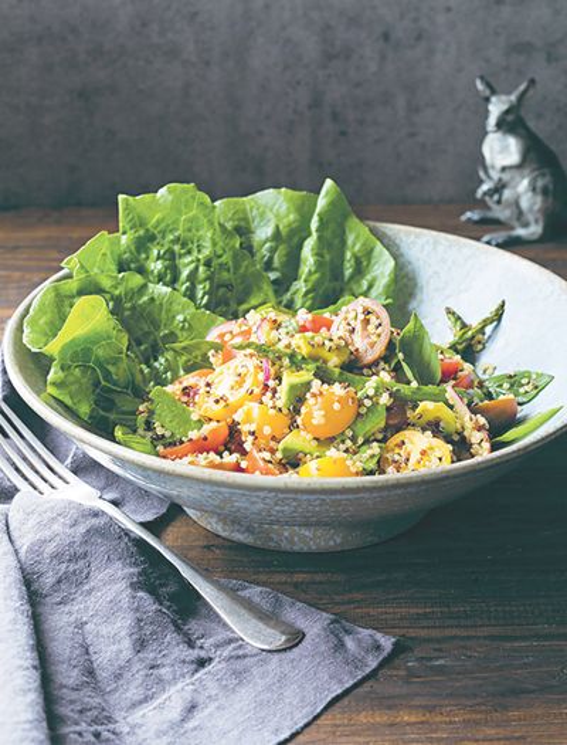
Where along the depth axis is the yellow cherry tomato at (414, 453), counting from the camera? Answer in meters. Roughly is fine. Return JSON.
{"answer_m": 0.72}

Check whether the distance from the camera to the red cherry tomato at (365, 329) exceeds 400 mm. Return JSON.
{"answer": true}

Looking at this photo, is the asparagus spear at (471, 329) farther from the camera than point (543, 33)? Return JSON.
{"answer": false}

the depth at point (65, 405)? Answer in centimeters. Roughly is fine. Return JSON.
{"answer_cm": 77}

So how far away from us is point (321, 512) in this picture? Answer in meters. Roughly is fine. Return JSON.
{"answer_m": 0.68}

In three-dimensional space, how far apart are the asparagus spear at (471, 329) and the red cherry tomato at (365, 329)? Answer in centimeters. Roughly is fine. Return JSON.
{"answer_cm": 9}

